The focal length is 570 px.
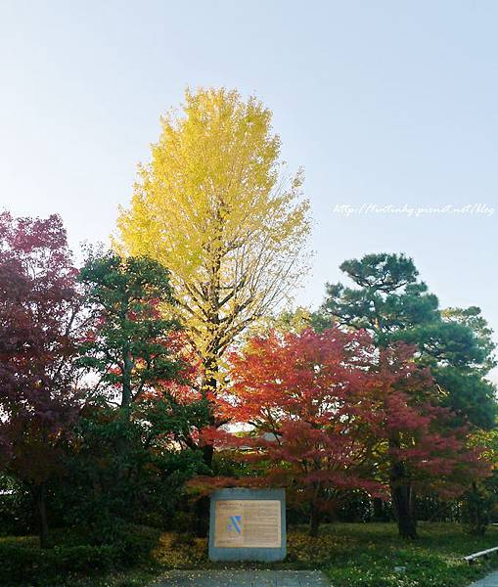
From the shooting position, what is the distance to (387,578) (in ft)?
30.3

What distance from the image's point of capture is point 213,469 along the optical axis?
15344 mm

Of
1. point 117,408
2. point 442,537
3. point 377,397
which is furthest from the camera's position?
point 442,537

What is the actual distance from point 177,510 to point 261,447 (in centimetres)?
486

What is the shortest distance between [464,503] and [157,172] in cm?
1600

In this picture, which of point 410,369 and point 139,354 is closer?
point 139,354

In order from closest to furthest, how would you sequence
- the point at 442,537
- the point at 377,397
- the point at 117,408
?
the point at 117,408 < the point at 377,397 < the point at 442,537

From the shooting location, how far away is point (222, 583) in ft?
31.8

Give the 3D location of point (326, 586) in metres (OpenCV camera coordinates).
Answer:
(1.29, 4.88, 9.49)

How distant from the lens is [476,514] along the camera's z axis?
60.5 feet

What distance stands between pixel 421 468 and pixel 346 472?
1.98 m

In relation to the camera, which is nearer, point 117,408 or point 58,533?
point 117,408

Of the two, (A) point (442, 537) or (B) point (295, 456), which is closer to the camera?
(B) point (295, 456)

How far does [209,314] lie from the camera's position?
14.0m

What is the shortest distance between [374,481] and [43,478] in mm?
6881

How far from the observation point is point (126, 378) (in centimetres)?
1126

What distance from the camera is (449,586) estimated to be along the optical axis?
9.40 meters

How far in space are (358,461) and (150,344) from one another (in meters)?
6.25

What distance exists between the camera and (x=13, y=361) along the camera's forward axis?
9984 millimetres

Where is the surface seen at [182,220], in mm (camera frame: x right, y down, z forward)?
(-1641, -1798, 14055)

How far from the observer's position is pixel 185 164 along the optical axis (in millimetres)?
14562

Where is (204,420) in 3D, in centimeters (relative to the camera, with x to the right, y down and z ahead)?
(-91, 263, 1181)

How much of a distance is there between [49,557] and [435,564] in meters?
6.95
